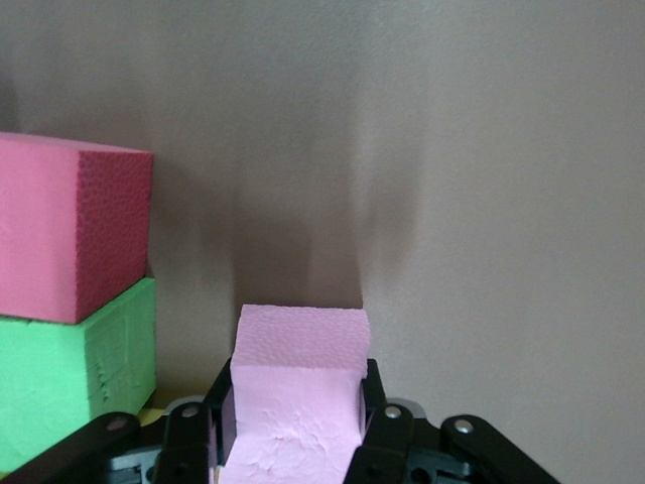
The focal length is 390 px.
**From the camera, how far is the spot at pixel column 498, row 138 in cm?**
18.0 centimeters or so.

**how far away is the spot at pixel column 618, row 16 from the camera in this shot
Use cm.**
It's 17.0 centimeters away.

**How far away does the spot at pixel column 136, row 391 sit from the point where this was shot in cm?**
Approximately 17.9 centimeters.

